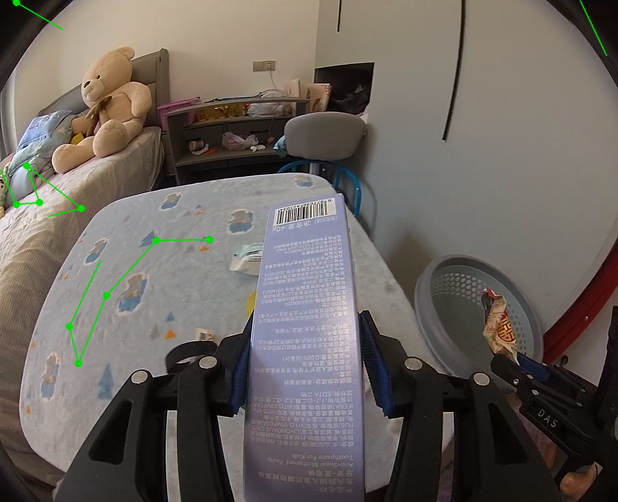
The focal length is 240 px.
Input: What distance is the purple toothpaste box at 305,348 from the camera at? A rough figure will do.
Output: 8 centimeters.
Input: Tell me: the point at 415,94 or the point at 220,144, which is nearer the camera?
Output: The point at 415,94.
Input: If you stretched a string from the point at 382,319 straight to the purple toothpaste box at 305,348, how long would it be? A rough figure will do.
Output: 25 centimeters.
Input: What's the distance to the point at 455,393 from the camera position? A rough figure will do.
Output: 6 centimeters.
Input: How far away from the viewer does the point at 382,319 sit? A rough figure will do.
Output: 30 centimeters.
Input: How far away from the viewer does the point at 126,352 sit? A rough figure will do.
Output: 23 centimeters.
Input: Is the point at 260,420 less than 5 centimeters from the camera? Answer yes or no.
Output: No.
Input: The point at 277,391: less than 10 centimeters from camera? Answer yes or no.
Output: Yes.
